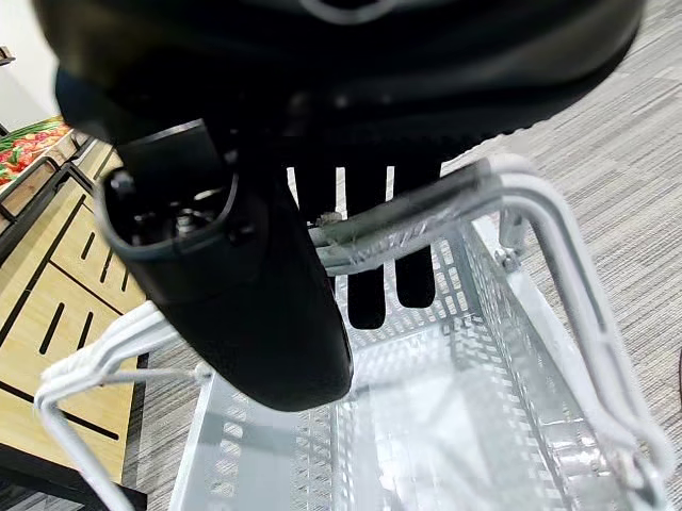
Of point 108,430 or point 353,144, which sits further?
point 108,430

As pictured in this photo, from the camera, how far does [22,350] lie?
755mm

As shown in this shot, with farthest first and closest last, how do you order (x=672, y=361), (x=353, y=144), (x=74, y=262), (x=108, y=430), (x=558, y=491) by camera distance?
(x=74, y=262) → (x=108, y=430) → (x=672, y=361) → (x=558, y=491) → (x=353, y=144)

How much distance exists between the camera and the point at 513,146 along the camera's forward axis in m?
1.282

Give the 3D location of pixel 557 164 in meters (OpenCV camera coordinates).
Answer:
(0.743, -0.344, 1.100)

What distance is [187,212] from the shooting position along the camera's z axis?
5.2cm

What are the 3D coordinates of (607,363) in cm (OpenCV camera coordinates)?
(6.8, 2.5, 8.1)

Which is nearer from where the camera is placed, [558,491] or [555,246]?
[555,246]

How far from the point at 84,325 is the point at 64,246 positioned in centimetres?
30.0

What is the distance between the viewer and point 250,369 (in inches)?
2.43

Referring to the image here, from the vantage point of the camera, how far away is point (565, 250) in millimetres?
81

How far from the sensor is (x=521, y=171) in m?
0.079

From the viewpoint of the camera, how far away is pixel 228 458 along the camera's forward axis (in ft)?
0.792

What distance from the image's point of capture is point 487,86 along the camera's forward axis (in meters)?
0.051

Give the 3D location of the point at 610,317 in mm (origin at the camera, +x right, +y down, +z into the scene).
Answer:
(69, 13, 82)

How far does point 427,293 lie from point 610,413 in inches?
2.59

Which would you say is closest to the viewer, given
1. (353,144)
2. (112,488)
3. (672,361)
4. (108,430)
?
(353,144)

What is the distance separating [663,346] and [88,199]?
1919mm

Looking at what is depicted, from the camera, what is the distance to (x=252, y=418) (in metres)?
0.270

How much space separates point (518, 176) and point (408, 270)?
0.186 ft

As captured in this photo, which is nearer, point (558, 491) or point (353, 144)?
point (353, 144)

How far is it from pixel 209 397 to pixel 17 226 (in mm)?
1083

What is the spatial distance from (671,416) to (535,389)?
0.590 meters
